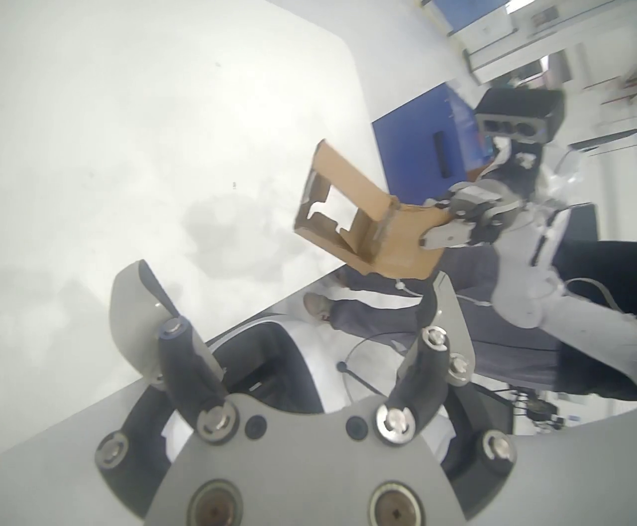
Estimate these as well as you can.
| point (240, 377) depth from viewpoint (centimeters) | 75.1 |
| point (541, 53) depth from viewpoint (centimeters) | 376.2 |
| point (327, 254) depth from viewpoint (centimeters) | 52.3 |
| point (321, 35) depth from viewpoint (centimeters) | 58.2 |
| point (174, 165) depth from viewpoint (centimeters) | 32.9 |
